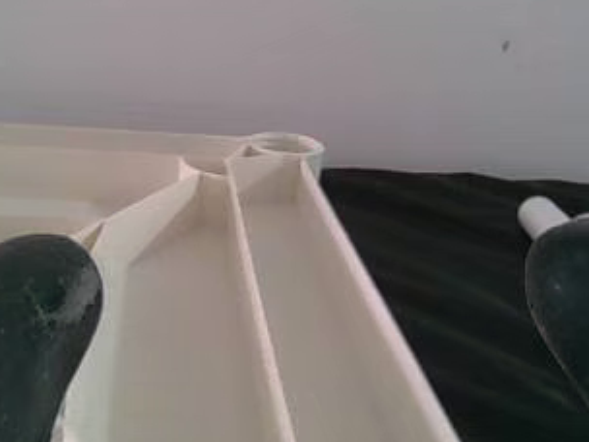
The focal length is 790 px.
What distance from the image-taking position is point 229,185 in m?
0.455

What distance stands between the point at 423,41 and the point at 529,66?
0.089 metres

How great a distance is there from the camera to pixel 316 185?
0.470 m

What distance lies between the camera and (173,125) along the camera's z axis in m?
0.603

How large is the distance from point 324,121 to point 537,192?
0.580 feet

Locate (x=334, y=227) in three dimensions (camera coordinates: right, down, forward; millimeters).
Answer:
(20, 3, 411)

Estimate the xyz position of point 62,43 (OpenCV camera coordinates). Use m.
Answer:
(-0.174, -0.133, 0.576)

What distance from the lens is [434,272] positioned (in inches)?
18.56

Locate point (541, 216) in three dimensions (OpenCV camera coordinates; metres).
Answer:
(0.167, -0.004, 0.541)

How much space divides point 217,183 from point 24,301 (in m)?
0.382

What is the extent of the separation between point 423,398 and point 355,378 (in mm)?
30

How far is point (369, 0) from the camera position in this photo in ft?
1.934

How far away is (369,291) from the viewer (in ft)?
1.179

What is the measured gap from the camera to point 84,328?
0.092 m

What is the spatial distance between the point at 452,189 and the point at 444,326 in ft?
0.732

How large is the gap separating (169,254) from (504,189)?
0.325m

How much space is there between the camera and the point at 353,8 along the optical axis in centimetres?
59.0

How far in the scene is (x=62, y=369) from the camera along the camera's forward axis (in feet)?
0.281
